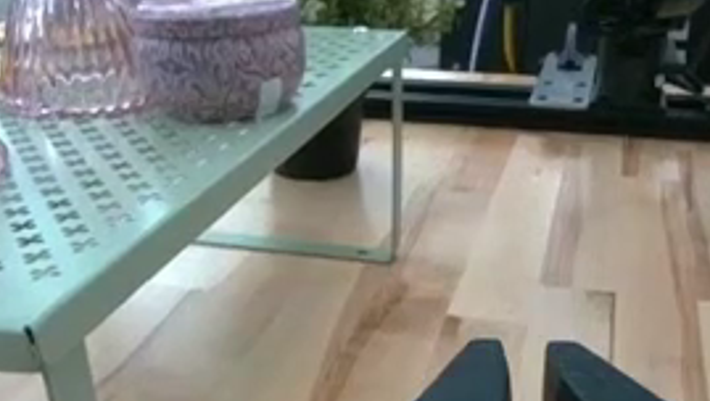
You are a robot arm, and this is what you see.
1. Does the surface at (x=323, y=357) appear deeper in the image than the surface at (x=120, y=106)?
Yes
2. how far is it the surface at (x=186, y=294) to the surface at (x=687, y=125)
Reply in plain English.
The actual distance between the surface at (x=186, y=294) and the surface at (x=687, y=125) is close to 0.42 meters.
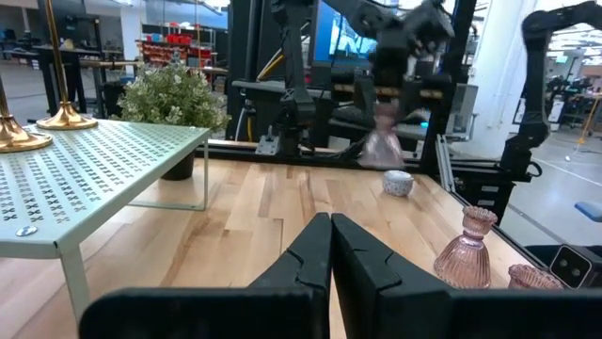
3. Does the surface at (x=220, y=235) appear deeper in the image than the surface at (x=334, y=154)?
No
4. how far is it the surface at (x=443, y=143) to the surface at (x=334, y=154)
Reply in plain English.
The actual distance between the surface at (x=443, y=143) and the surface at (x=334, y=154) is close to 0.26 meters.
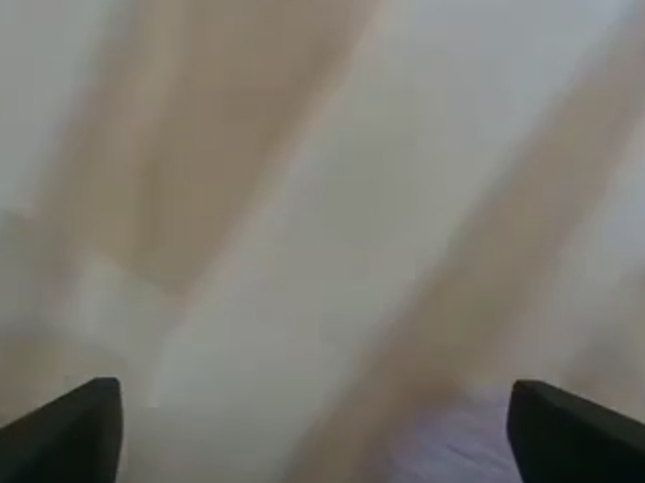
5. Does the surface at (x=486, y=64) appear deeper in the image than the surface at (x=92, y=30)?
Yes
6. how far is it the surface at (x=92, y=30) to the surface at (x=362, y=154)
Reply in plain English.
The actual distance between the surface at (x=92, y=30) and the surface at (x=362, y=154) is close to 0.06 meters.
